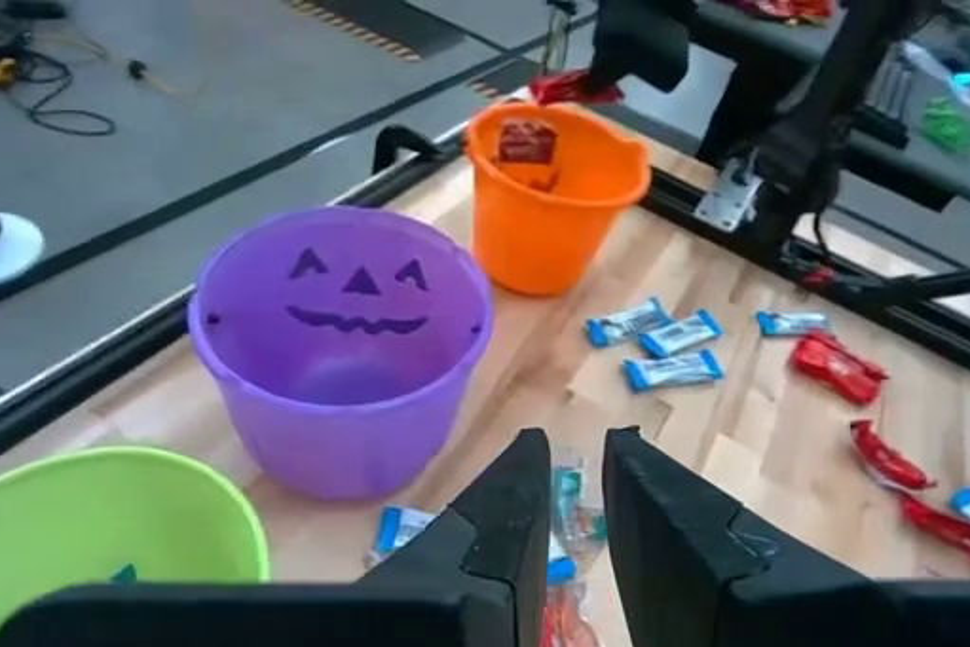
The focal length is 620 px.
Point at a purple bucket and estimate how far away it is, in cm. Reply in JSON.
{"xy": [340, 304], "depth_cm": 47.1}
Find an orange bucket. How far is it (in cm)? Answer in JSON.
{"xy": [540, 228], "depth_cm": 52.5}
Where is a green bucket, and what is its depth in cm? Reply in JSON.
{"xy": [95, 511], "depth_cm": 30.6}
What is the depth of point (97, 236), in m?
1.679
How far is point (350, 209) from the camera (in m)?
0.421
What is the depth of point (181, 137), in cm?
205.7
